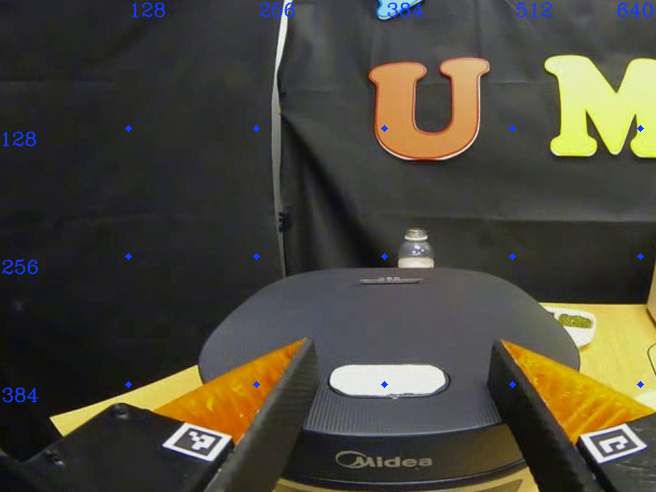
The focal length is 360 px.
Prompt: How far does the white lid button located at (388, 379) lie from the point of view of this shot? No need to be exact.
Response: approx. 6 inches

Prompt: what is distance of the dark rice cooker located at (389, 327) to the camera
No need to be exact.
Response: approx. 8 inches

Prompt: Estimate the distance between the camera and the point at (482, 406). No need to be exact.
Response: approx. 5 inches

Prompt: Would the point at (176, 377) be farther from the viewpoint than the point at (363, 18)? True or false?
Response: false

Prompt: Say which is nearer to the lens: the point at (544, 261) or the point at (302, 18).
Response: the point at (544, 261)

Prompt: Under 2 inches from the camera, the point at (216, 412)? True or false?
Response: false

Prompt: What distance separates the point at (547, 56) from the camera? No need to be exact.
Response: approx. 23 inches

